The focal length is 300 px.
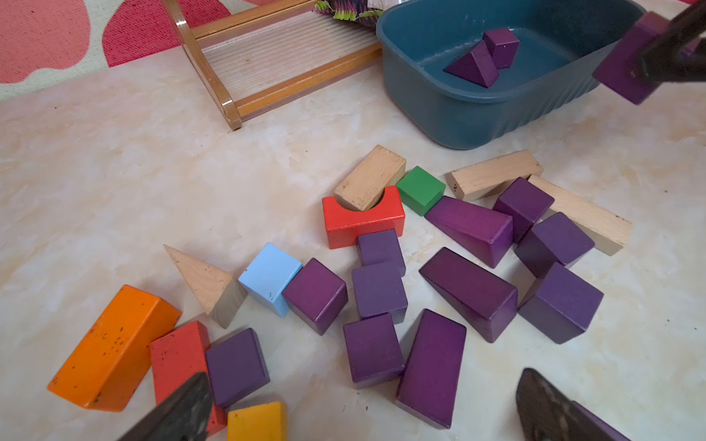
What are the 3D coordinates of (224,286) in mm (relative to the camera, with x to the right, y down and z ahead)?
(-80, 38, 192)

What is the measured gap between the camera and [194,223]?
0.255 m

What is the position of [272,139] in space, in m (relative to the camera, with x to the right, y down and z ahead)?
(-0.080, -0.077, 0.304)

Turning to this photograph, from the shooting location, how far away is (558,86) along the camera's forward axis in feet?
0.831

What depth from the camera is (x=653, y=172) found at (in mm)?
258

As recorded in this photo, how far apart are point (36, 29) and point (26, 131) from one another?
0.131 m

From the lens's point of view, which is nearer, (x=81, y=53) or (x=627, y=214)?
(x=627, y=214)

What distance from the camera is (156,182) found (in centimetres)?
28.1

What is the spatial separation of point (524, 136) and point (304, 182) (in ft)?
0.708

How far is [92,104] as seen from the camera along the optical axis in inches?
13.70

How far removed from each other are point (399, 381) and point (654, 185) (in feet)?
0.883

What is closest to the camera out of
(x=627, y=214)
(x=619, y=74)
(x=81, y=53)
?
(x=619, y=74)

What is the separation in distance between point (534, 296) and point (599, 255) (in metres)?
0.086

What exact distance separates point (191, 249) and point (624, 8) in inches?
17.06

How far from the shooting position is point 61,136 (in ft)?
1.054

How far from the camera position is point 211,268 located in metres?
0.198

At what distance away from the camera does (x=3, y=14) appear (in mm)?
342

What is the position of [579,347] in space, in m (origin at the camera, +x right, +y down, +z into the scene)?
(0.144, 0.075, 0.190)

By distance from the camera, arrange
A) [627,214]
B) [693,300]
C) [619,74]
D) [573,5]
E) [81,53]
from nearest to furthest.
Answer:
[619,74] → [693,300] → [627,214] → [573,5] → [81,53]

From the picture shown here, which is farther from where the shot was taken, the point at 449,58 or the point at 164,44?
the point at 164,44

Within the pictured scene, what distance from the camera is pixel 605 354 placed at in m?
0.187

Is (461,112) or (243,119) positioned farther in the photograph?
(243,119)

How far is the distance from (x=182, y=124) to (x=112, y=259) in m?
0.148
